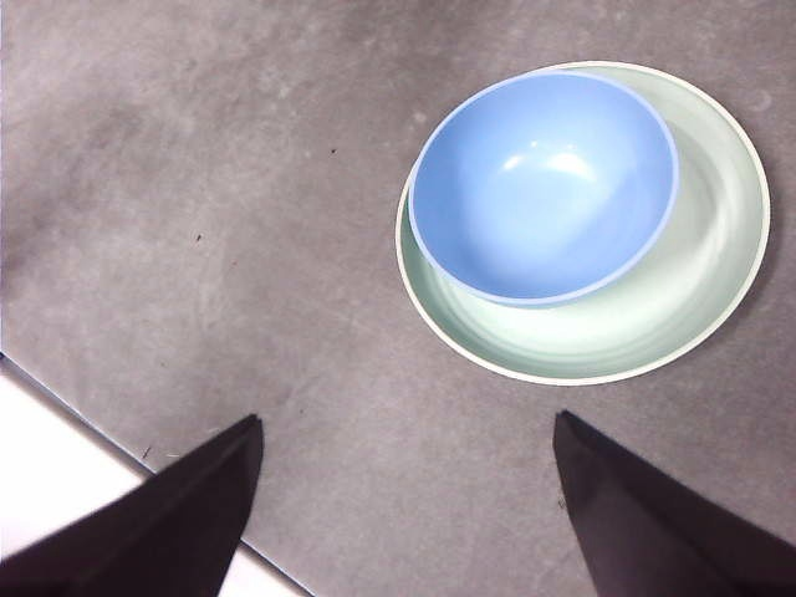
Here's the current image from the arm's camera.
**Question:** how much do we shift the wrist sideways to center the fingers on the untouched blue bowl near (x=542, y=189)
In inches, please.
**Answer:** right by 3.4

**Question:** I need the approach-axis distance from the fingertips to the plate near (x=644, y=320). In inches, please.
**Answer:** 6.8

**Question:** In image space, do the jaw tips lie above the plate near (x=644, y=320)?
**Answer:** no

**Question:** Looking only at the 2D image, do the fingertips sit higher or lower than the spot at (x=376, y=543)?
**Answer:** higher

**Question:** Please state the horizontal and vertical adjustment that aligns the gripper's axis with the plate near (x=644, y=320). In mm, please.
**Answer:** right by 127 and down by 49

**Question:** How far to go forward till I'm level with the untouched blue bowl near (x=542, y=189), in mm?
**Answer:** 252

